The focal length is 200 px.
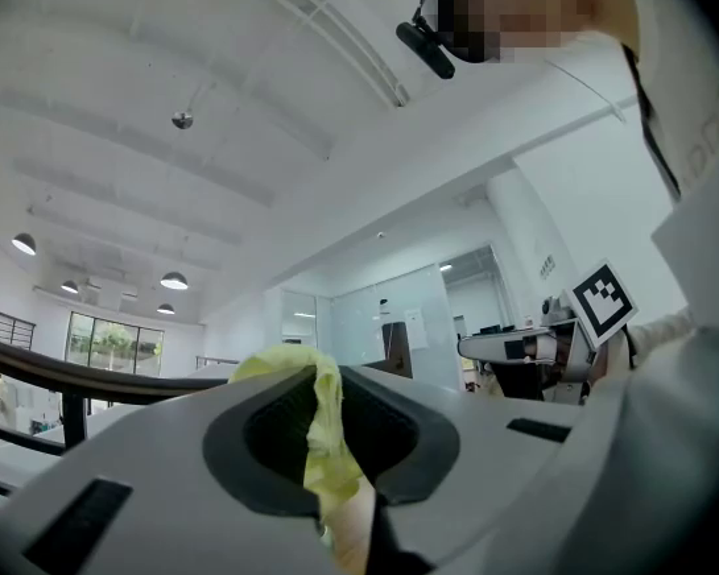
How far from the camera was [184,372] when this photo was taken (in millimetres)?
4482

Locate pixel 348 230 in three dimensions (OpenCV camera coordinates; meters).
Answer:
(-0.101, -0.578, 1.951)

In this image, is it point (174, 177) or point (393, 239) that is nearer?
point (174, 177)

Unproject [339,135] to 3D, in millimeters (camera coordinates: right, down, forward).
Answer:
(-221, -2054, 2240)

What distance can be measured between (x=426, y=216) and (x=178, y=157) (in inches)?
169.25

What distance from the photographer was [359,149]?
205.1 cm

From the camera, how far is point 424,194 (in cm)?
150.9

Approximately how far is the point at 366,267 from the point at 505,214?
2.701 m

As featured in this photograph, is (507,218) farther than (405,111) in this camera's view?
Yes

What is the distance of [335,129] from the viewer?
2153mm

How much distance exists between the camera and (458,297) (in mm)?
5586

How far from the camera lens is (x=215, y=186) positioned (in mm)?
2500

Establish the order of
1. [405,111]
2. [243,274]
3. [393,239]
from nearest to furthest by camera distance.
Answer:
1. [405,111]
2. [243,274]
3. [393,239]

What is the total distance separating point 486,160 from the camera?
1216mm

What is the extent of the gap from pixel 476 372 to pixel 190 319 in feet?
27.914

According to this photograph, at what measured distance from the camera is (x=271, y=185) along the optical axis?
283.9 centimetres

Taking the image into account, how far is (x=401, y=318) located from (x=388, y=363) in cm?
236.0
